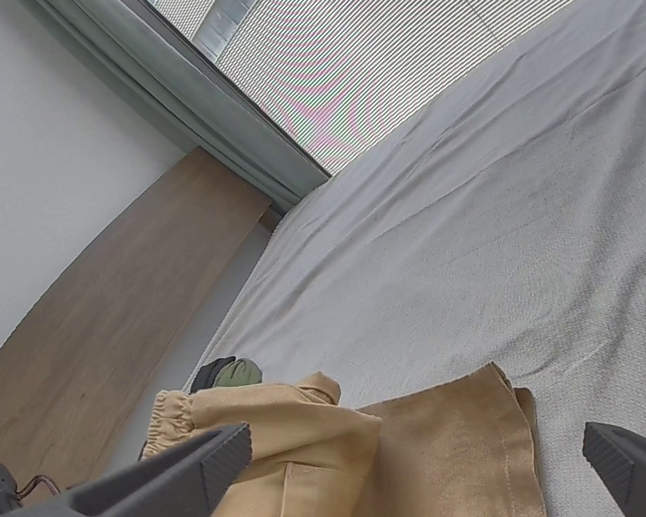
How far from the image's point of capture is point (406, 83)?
3.741 ft

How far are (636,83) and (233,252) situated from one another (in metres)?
1.278

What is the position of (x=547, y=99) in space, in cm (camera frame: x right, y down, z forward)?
(31.2, -23.2, 42.3)

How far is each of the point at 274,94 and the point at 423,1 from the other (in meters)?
0.650

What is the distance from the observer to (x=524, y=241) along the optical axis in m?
0.291

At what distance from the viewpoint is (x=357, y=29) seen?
1.077 meters

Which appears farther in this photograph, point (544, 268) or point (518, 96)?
point (518, 96)

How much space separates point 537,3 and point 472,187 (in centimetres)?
89.0

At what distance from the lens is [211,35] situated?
1268 mm

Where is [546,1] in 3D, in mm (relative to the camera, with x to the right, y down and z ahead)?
(632, -788, 799)

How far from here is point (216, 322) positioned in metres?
1.221

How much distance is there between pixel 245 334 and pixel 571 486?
754 millimetres

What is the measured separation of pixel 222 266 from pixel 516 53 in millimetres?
1127

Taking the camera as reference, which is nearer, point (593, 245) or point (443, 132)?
point (593, 245)

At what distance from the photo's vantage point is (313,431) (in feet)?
0.610

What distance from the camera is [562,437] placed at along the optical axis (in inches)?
6.43

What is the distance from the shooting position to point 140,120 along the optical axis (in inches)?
56.48

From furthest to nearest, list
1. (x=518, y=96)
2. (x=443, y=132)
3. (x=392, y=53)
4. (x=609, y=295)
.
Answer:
(x=392, y=53) → (x=443, y=132) → (x=518, y=96) → (x=609, y=295)

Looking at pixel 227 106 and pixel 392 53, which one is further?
pixel 227 106

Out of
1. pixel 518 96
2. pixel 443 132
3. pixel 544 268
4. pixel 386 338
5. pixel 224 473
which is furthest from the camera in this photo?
pixel 443 132

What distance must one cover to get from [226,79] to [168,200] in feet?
1.722

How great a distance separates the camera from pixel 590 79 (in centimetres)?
36.0

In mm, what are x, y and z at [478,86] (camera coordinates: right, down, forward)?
(350, -409, 740)
